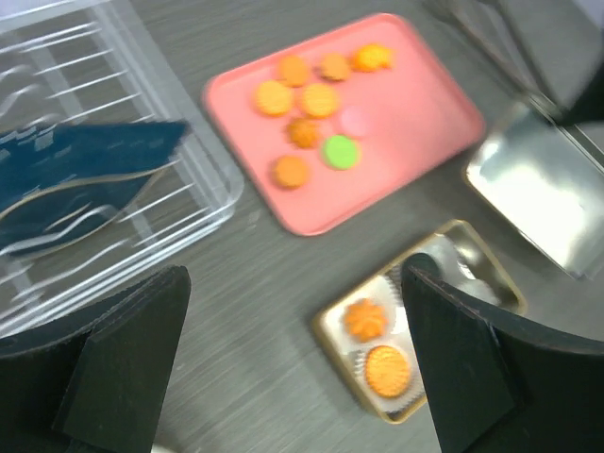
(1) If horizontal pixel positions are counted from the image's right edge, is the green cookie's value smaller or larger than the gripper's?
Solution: smaller
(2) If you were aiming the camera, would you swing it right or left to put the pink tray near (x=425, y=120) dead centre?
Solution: right
